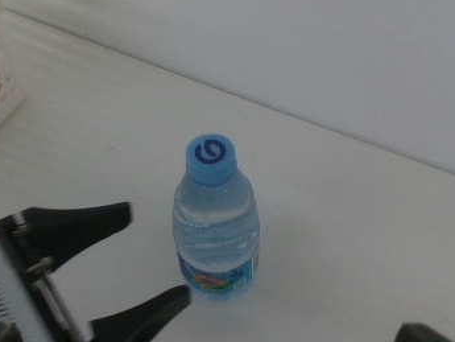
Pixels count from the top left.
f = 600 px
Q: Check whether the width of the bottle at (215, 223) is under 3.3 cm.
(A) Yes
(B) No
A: B
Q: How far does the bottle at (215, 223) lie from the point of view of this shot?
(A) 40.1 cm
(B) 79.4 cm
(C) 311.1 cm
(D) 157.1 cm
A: A
